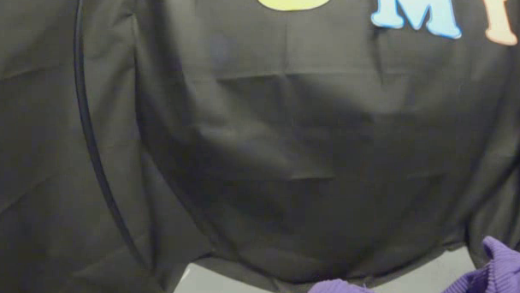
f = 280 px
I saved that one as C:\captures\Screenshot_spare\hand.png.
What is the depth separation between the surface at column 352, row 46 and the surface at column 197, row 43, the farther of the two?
Around 141 millimeters
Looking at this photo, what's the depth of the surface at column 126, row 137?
Around 943 millimeters
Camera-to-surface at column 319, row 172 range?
Around 826 millimeters
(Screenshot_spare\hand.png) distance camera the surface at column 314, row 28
Around 732 millimeters
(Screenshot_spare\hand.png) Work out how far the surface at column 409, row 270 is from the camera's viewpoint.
Around 874 millimeters
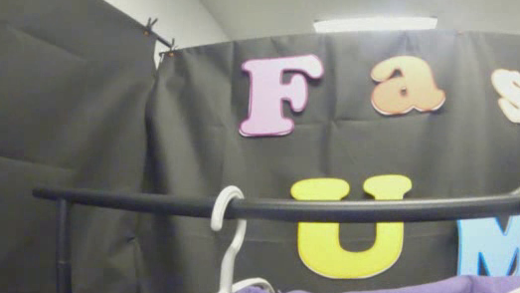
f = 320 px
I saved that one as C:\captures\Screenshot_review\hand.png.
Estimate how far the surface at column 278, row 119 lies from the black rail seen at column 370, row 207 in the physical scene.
Around 830 millimeters
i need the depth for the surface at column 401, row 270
Around 698 millimeters
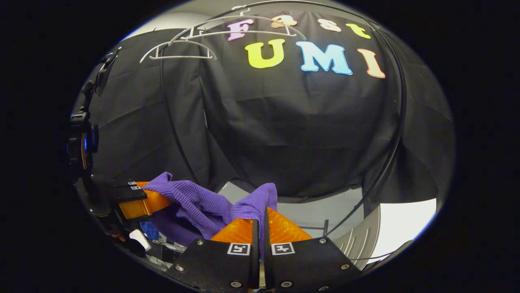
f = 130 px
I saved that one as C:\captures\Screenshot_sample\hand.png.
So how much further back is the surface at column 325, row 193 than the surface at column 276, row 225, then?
Around 855 millimeters
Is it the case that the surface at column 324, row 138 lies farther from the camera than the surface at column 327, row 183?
No
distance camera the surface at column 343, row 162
Around 755 millimeters
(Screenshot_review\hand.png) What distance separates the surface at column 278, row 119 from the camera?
Around 1025 millimeters
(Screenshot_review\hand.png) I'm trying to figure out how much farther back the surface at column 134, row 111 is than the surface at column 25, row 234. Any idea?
Around 479 millimeters
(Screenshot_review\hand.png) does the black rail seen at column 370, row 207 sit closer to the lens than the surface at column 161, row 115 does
Yes
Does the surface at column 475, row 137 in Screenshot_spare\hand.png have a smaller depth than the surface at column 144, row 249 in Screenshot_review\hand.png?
Yes
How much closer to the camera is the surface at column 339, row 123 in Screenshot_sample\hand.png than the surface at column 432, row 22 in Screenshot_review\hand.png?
1662 millimeters
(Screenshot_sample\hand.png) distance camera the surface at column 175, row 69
Around 651 millimeters
